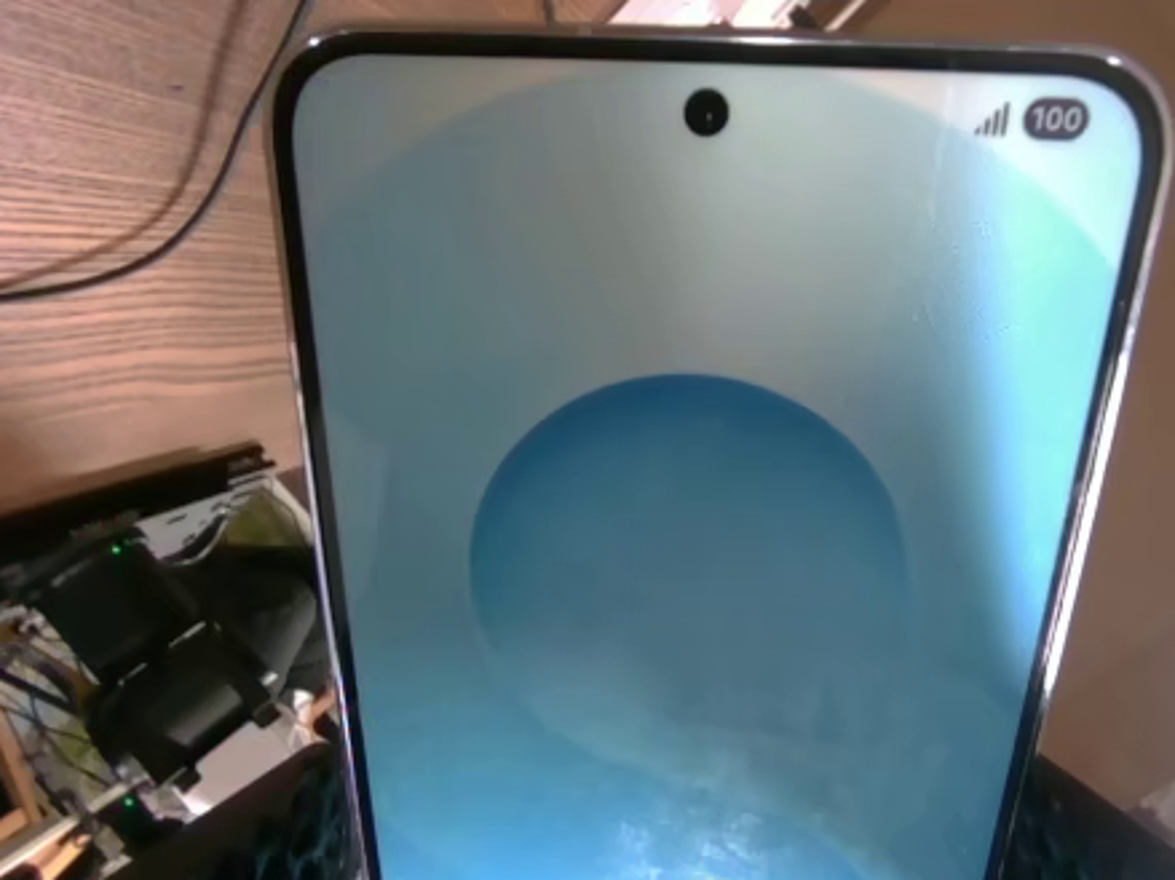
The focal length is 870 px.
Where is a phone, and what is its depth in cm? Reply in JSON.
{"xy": [715, 276], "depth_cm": 7.3}
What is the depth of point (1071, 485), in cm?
7.8
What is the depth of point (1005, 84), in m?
0.067
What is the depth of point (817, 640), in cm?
8.5
